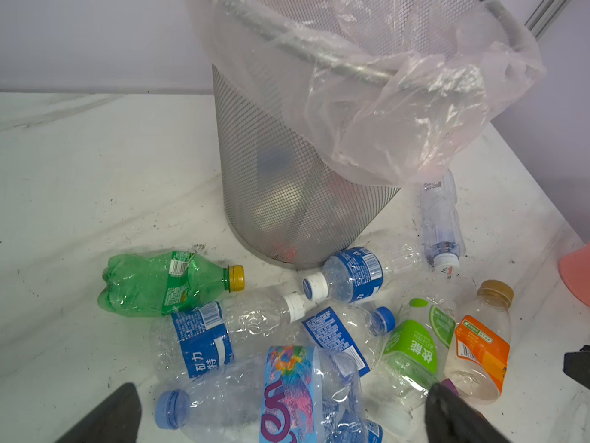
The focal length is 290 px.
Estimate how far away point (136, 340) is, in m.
0.328
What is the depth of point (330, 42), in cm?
15.4
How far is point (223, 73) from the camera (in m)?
0.214
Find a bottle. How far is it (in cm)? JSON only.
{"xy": [272, 410], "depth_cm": 24.1}
